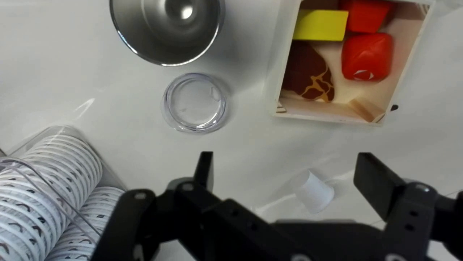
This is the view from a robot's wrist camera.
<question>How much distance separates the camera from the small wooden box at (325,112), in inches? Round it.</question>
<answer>12</answer>
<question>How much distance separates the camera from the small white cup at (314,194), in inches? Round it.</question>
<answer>15</answer>
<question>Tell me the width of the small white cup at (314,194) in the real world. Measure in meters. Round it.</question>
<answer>0.06</answer>
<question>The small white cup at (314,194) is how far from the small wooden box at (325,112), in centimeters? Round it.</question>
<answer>14</answer>
